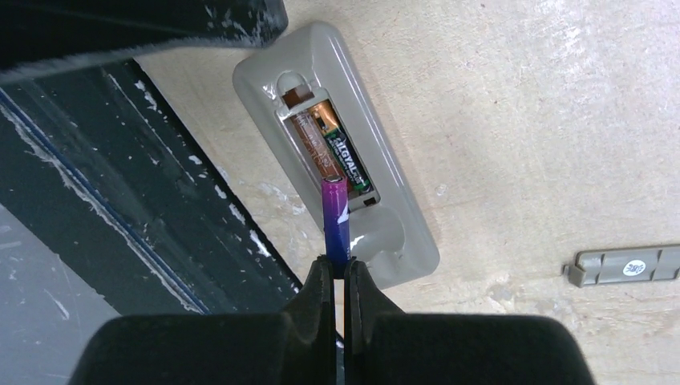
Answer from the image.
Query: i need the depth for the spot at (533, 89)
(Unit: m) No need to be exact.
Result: Roughly 0.15 m.
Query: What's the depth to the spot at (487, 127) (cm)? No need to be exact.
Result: The camera is 16 cm from the spot at (487, 127).
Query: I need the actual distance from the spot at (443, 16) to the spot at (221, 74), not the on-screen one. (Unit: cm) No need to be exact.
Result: About 10 cm.
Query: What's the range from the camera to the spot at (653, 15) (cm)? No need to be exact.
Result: 14 cm.
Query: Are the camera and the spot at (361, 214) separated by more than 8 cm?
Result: Yes
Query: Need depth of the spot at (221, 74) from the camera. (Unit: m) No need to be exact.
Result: Its depth is about 0.16 m.
